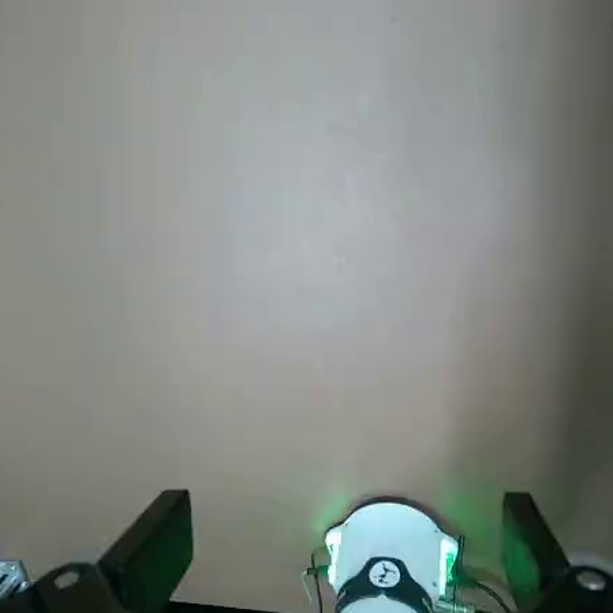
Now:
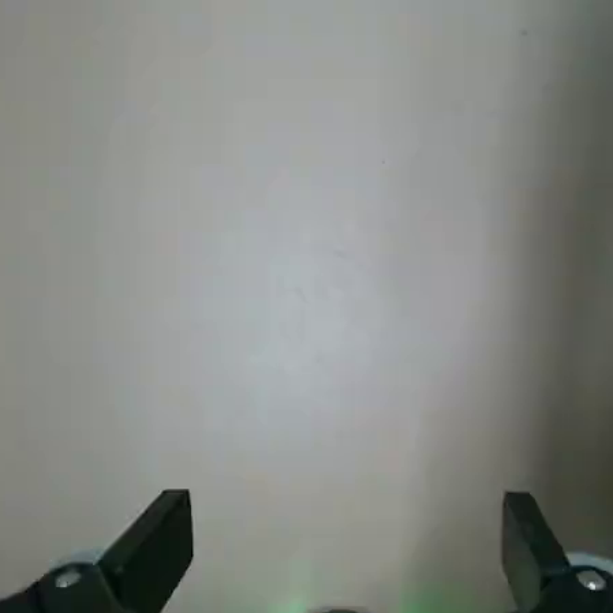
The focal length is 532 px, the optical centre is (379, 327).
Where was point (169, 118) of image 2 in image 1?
out of view
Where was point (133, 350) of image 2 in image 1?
[153, 256]
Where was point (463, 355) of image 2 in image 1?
[497, 235]
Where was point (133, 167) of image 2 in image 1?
[126, 52]
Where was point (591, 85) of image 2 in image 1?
out of view
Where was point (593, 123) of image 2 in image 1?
out of view
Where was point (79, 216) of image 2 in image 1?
[78, 114]
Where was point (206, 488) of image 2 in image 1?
[243, 390]
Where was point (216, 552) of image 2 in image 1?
[259, 451]
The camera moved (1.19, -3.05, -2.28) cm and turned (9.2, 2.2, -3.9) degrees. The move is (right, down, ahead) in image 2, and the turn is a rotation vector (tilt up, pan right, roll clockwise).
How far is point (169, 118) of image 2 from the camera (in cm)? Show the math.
In image 1: out of view, so can't triangulate
Estimated depth ≈ 57.2 cm
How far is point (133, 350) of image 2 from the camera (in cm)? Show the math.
In image 1: (153, 256)
Lens distortion: small
Corrected for the turn = (153, 256) rotated by (-9.2, -2.2, 3.9) degrees = (134, 325)
Disparity in y = 325 − 350 = -25 px
Pixels from centre = 325 − 327 = -2 px
Depth = (focal length × move down − pixels from centre × move ahead) / disparity = (532 × (-3.05) − (-2) × (-2.28)) / (-25) = (-1622.6 − 4.56) / (-25) = -1627.16 / (-25) = 65.1 cm
